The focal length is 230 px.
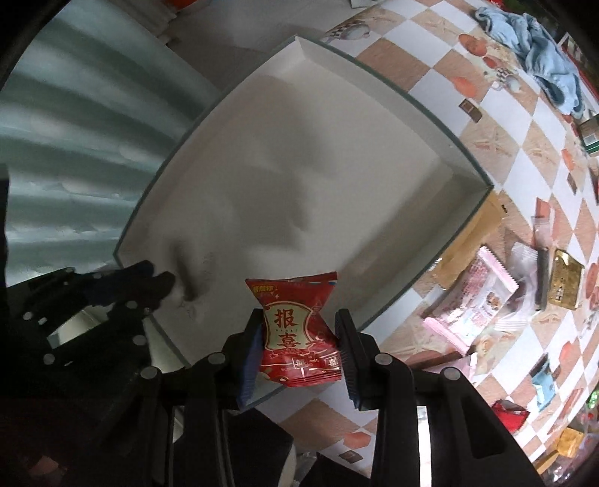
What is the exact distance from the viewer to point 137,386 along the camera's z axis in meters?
0.054

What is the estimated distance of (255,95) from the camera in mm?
182

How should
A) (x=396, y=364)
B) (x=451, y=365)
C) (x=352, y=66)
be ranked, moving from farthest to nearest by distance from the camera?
(x=451, y=365), (x=352, y=66), (x=396, y=364)

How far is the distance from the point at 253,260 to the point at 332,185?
9.0 cm

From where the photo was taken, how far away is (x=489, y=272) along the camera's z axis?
0.143m

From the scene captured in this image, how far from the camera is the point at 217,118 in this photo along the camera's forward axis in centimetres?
17.5

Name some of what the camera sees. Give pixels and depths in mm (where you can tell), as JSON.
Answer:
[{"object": "blue cloth", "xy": [543, 56]}, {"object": "red snack packet", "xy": [296, 333], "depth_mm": 101}, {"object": "checkered tablecloth", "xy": [468, 67]}]

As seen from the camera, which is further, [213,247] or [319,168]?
[213,247]

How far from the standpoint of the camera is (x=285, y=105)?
0.180m

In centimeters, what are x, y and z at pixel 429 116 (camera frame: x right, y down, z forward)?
(9.6, -10.5, 13.1)

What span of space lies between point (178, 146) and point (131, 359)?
0.576ft

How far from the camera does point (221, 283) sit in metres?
0.200

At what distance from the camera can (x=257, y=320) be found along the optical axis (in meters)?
0.102

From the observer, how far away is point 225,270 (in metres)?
0.199

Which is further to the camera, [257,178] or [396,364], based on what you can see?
[257,178]

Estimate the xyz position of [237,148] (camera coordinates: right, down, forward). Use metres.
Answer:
(-0.059, -0.099, 0.191)

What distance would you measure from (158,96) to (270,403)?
76.8 cm

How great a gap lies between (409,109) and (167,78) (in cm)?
67.8
